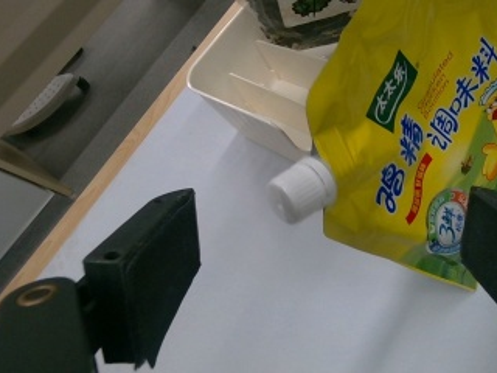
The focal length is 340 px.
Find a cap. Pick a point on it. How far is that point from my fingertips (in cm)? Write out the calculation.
Where the fingertips would meet: pixel (326, 205), depth: about 11.2 cm
Cap: pixel (300, 191), depth: about 12.1 cm
Forward = object depth - fingertip depth = 12.1 - 11.2 = 0.9 cm
Right of the fingertips: about -0.8 cm
Down from the fingertips: about -0.4 cm
Straight-line distance = sqrt(forward^2 + right^2 + down^2) = sqrt(0.9^2 + (-0.8)^2 + (-0.4)^2) = 1.3 cm
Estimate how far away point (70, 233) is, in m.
0.42
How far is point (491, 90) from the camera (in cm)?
19.1
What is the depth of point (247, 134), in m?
0.35
